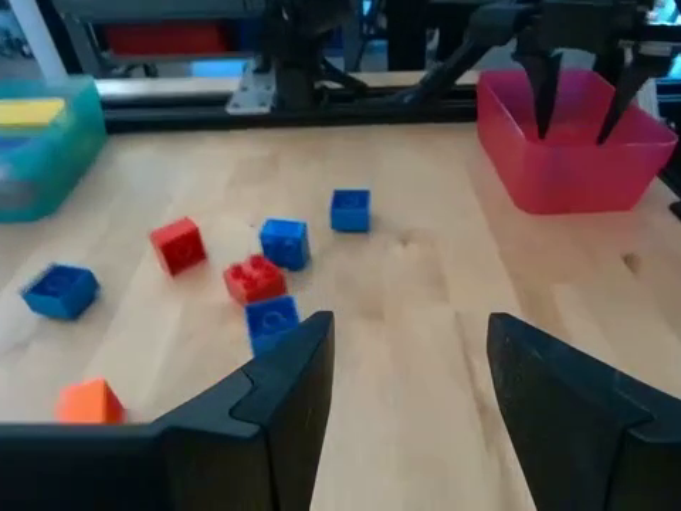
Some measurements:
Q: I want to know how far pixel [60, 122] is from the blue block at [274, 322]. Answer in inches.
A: 12.5
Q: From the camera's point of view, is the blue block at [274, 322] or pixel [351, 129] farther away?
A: pixel [351, 129]
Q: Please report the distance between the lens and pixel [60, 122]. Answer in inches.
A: 17.5
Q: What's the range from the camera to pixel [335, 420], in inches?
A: 10.0
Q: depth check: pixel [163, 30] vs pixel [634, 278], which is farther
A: pixel [163, 30]
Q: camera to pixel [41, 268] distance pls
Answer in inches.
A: 14.6
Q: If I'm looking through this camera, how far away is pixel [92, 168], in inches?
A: 19.5
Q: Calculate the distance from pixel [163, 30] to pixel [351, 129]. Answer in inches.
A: 77.1
